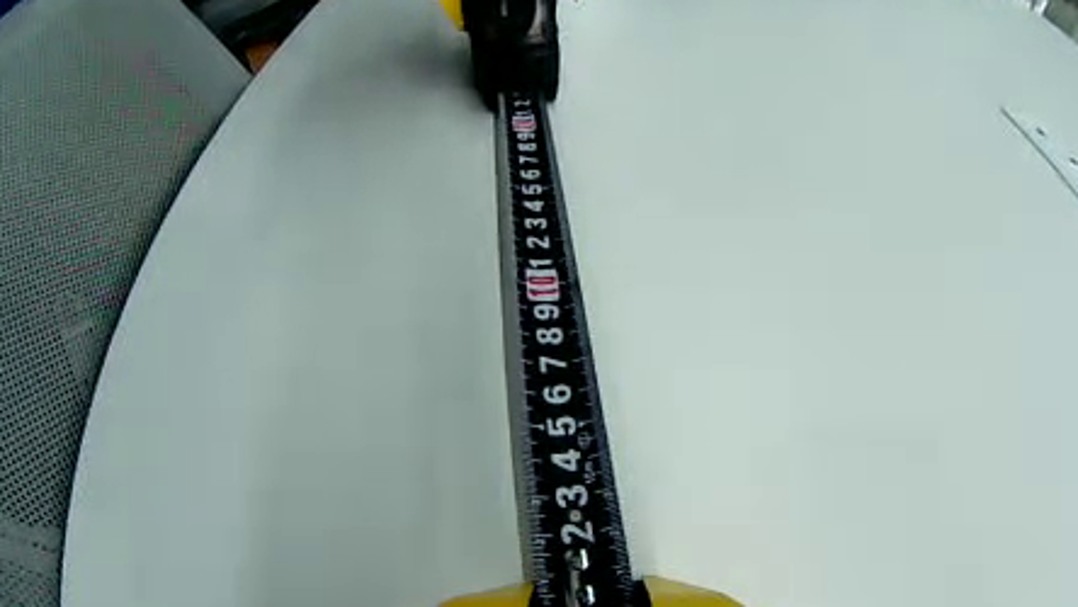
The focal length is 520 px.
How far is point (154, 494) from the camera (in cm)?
14.1
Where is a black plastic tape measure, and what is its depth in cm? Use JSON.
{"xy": [574, 537], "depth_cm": 11.5}
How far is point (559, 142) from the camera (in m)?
0.225
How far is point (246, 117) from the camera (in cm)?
28.4
